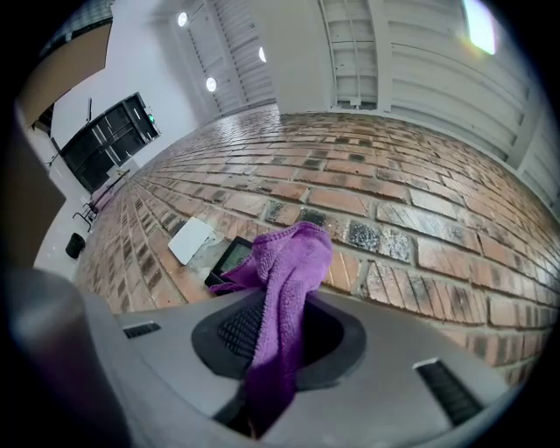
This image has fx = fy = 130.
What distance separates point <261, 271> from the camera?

Looks like 0.095 m.

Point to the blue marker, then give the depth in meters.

There isn't a blue marker in this view.

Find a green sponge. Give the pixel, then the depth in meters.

I can't see the green sponge here.

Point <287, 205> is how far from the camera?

Approximately 0.240 m.

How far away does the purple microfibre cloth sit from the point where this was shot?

The camera is 0.095 m from the purple microfibre cloth.

